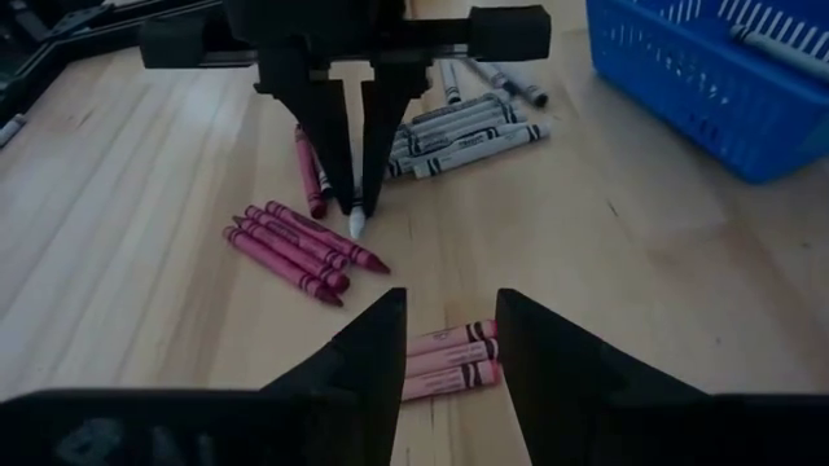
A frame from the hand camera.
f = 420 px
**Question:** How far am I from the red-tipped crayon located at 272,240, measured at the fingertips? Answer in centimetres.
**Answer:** About 14.7 cm.

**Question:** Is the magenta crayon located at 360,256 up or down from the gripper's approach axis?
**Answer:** For pointing at the magenta crayon located at 360,256, the required vertical shift in the gripper's own frame is down.

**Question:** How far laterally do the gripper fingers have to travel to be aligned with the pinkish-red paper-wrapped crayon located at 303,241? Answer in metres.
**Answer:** 0.070 m to the left to line up with the pinkish-red paper-wrapped crayon located at 303,241.

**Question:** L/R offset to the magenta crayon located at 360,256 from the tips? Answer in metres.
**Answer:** 0.038 m to the left or so.

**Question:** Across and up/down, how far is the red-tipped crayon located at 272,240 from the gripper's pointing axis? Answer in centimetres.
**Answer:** The in-plane displacement from the gripper axis to the red-tipped crayon located at 272,240 amounts to 8.8 cm to the left and 2.3 cm down.

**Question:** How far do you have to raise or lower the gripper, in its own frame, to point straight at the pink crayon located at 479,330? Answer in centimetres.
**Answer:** The TCP, moving up or down in the gripper frame to center on the pink crayon located at 479,330, needs to go 3.9 cm down.

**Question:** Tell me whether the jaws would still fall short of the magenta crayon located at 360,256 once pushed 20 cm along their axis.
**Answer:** No

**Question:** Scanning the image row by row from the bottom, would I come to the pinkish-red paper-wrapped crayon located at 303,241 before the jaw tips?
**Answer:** No.

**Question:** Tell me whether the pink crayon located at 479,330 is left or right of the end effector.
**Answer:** Right, no doubt.

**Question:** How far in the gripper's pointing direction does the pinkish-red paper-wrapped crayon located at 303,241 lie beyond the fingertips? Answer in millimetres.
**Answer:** Approx. 110 mm.

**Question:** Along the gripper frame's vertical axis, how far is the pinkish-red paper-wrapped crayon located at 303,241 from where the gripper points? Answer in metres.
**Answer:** The TCP, moving up or down in gripper coordinates to center on the pinkish-red paper-wrapped crayon located at 303,241, needs to go 0.022 m down.

